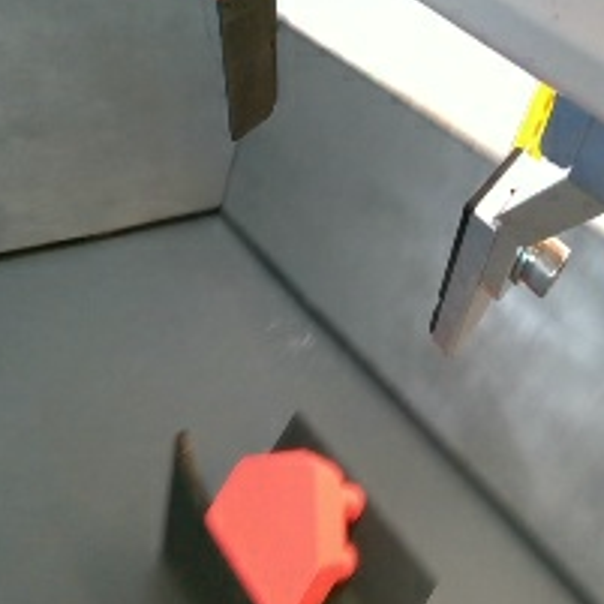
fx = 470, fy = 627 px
Question: Along the viewing direction, how far away is the surface at x=386, y=458?
Answer: About 14.8 inches

Question: Identify the one closer to the camera: the surface at x=4, y=461 or the surface at x=286, y=253.
Answer: The surface at x=4, y=461

Question: Which is the more faraway one, the surface at x=497, y=91 or the surface at x=151, y=491?
Answer: The surface at x=497, y=91

Question: Looking at this photo, is the surface at x=491, y=464 or the surface at x=115, y=61 farther from where the picture was taken?
Answer: The surface at x=115, y=61

Question: distance between the surface at x=497, y=91 and the surface at x=115, y=61?
Answer: About 16.2 inches

